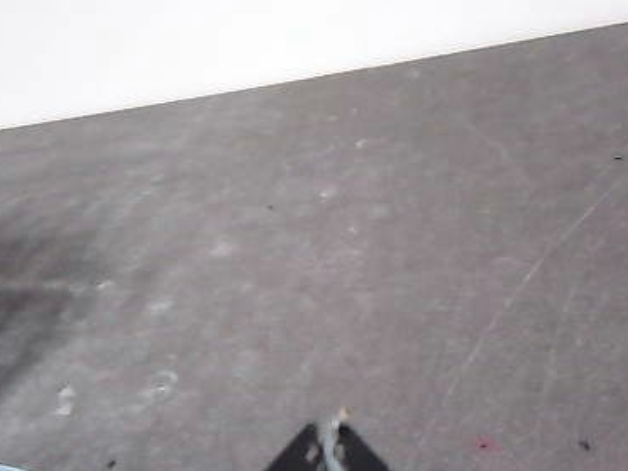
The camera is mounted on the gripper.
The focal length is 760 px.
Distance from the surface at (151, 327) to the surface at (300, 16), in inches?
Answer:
16.9 inches
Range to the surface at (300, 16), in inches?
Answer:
29.6 inches
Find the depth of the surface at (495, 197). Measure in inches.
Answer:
18.3 inches
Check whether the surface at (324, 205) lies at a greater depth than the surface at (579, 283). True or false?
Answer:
True
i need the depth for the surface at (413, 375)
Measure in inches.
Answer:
13.2 inches
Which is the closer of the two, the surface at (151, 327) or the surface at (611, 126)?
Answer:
The surface at (151, 327)
